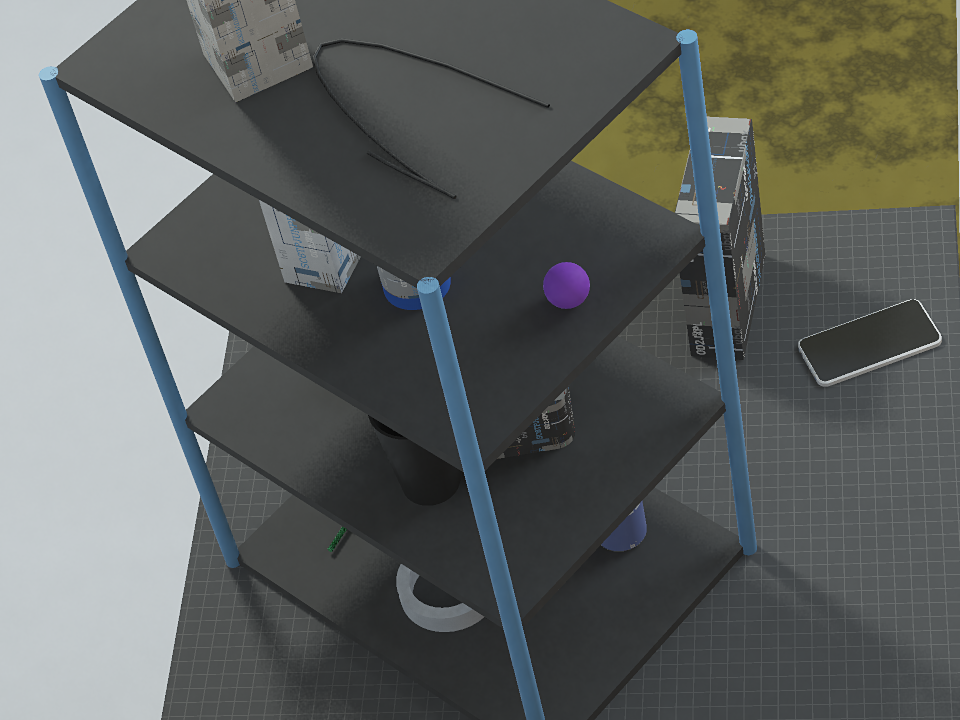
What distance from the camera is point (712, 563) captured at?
2.595 metres

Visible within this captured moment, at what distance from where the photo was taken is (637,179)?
3114mm

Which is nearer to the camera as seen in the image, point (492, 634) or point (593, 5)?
point (593, 5)

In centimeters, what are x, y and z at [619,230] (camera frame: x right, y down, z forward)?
(12.2, -11.3, 227.5)

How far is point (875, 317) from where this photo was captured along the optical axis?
2.774 m

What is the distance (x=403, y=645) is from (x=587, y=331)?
1.704 feet

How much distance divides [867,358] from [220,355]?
148.9 centimetres

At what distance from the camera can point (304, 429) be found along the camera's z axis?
8.153ft

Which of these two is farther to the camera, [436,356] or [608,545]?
[608,545]

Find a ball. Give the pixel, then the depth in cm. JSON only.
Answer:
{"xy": [566, 285], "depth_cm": 219.6}

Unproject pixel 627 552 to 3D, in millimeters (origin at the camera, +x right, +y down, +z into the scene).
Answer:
(149, 194, 2620)

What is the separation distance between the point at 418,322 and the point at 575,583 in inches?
18.49

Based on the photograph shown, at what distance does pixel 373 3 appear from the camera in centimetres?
216.7

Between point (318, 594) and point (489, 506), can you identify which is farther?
point (318, 594)

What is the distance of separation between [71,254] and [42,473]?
0.446m

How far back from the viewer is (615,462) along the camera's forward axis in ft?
7.884

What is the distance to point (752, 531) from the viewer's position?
258.4cm

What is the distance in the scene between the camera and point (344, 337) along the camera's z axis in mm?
2242
